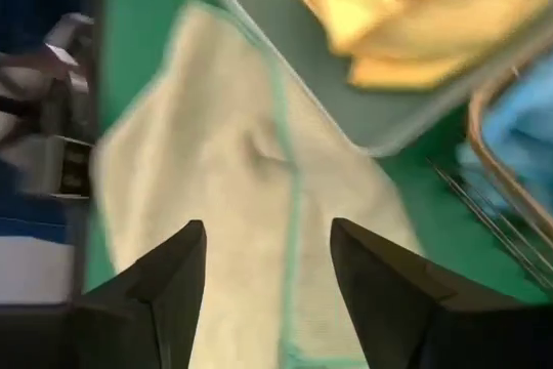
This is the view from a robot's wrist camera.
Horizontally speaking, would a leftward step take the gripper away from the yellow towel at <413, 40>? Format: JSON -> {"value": true}
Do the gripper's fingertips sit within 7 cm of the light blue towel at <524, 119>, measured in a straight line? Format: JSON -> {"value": false}
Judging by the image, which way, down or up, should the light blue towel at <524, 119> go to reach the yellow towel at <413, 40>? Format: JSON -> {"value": "up"}
